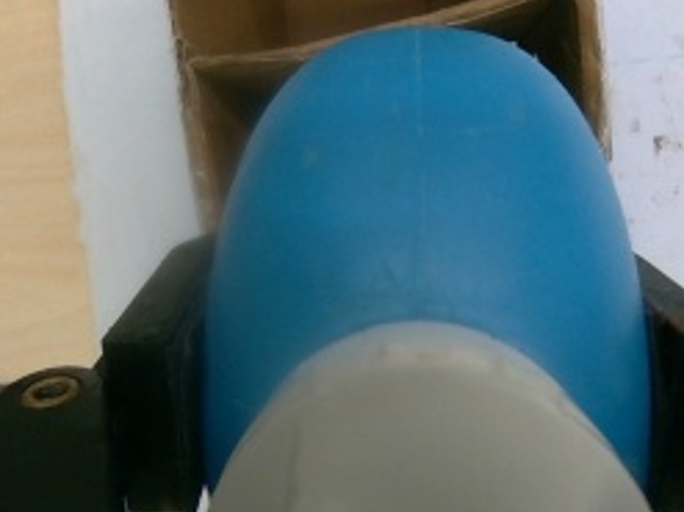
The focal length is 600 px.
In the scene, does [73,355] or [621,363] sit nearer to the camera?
[621,363]

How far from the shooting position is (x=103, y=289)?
0.339 meters

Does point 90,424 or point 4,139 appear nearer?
point 90,424

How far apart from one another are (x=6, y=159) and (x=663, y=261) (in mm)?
369

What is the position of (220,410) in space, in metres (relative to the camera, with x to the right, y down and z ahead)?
(-0.015, 0.020, 0.077)

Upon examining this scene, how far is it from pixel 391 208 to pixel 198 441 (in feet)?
0.129

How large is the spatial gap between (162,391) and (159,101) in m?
0.279

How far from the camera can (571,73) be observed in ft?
0.469

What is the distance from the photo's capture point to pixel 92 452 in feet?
0.196

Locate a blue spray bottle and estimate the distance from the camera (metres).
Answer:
(416,222), 0.072 metres

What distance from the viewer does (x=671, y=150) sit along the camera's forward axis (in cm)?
29.0

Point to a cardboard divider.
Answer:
(314, 42)

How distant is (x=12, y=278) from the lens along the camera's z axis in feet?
1.195

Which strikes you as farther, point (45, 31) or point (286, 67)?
point (45, 31)

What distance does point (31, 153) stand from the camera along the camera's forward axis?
35.2 cm

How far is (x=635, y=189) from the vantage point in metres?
0.295

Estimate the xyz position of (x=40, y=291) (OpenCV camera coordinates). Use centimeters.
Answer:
(-18.3, 2.2, 36.2)

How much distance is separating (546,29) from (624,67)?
0.164m

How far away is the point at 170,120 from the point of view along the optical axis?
12.65 inches
